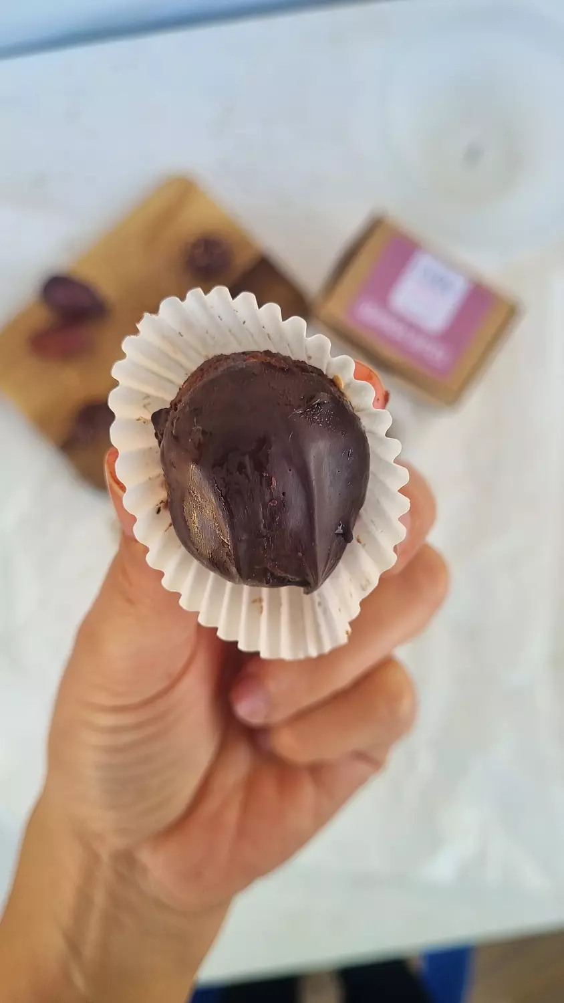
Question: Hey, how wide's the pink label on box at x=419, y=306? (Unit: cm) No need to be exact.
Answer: 7

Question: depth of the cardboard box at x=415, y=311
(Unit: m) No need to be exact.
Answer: 0.64

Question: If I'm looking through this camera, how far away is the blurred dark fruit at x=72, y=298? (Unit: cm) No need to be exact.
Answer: 65

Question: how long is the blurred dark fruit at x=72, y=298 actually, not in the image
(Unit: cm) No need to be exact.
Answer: 4

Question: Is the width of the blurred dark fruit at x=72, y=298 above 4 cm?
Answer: No.

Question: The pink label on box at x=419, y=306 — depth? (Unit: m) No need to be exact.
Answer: 0.64

